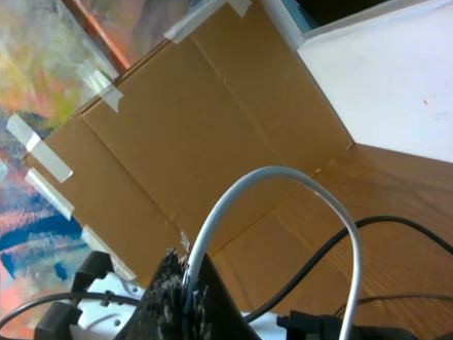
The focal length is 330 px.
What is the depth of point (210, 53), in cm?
95.2
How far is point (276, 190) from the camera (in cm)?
104.9
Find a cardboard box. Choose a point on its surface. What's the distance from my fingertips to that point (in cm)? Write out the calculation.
Where the fingertips would meet: pixel (177, 282), depth ≈ 9.5 cm
Cardboard box: pixel (226, 114), depth ≈ 98.7 cm
Forward = object depth - fingertip depth = 98.7 - 9.5 = 89.2 cm
Right of the fingertips ≈ 14.2 cm
Down from the fingertips ≈ -17.0 cm
Total distance = √(forward² + right² + down²) = √(89.2² + 14.2² + (-17.0)²) = 91.9 cm
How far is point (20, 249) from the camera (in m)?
0.99
